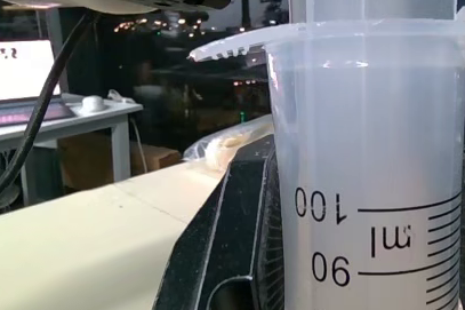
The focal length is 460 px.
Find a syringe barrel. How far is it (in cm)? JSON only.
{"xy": [369, 103], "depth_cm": 6.8}
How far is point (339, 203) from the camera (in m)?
0.071
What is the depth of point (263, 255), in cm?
6.4
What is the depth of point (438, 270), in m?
0.074
